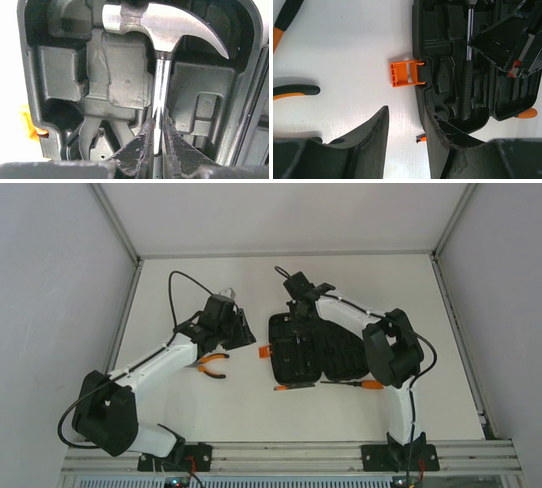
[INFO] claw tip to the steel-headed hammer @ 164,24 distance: 66 mm
